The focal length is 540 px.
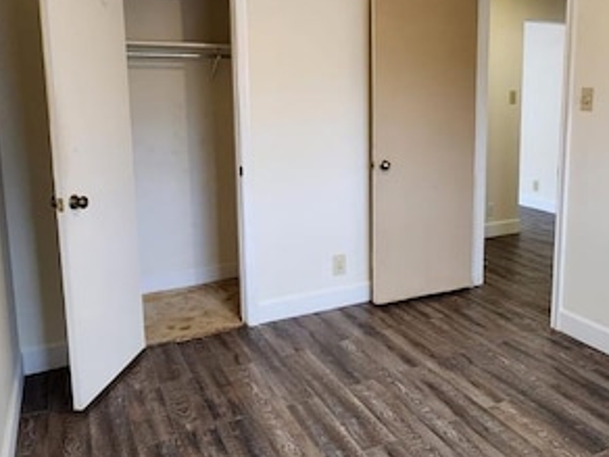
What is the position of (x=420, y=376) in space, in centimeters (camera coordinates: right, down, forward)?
(58, 69, 265)

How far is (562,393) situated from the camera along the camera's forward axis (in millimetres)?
2426

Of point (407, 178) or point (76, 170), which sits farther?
point (407, 178)

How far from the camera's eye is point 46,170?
2799mm

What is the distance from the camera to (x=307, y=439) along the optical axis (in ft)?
7.45

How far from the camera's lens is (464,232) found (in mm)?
3582

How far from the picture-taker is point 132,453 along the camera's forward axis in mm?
2277

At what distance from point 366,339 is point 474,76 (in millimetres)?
1793

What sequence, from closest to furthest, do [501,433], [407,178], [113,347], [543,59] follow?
[501,433] < [113,347] < [407,178] < [543,59]

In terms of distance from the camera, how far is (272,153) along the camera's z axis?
3.15 metres

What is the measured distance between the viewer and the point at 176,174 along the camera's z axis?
3.87 meters

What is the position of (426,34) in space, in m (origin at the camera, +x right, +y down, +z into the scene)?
(0.77, -1.22, 3.17)

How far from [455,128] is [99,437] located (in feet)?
8.27

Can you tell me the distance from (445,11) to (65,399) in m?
2.90

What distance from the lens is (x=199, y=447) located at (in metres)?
2.28

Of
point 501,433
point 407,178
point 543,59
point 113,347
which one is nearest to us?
point 501,433

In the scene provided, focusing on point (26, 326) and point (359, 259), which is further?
point (359, 259)

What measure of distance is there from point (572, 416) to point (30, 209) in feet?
8.69

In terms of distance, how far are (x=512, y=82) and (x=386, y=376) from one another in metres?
3.18

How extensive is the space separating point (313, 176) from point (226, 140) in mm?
959

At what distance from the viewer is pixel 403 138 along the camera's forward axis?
327 cm

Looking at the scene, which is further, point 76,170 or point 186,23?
point 186,23

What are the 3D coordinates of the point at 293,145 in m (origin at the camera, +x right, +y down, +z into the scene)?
(-0.04, -0.51, 3.18)
